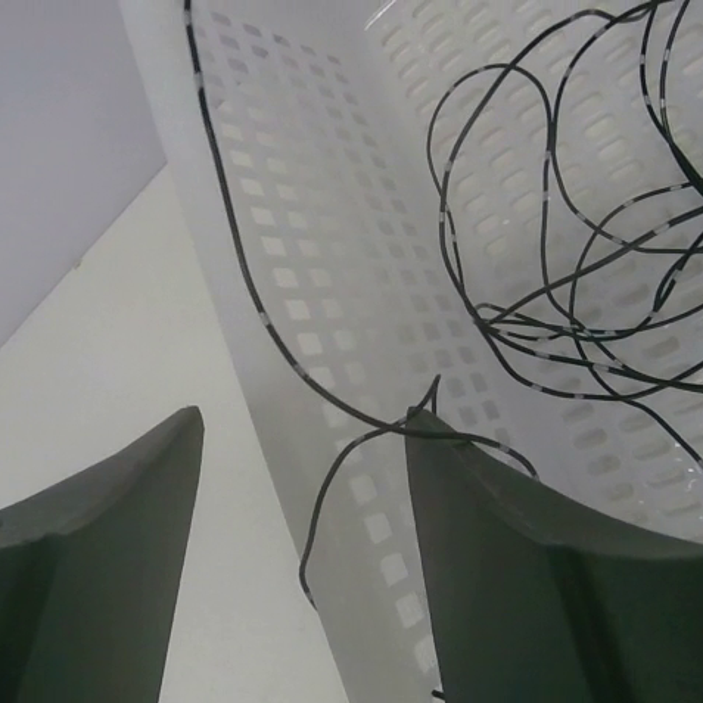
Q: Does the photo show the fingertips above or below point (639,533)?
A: above
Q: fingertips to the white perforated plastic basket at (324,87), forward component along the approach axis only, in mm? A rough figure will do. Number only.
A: 147
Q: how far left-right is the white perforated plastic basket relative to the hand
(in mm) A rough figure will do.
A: right by 9
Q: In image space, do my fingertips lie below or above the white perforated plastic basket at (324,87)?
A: below
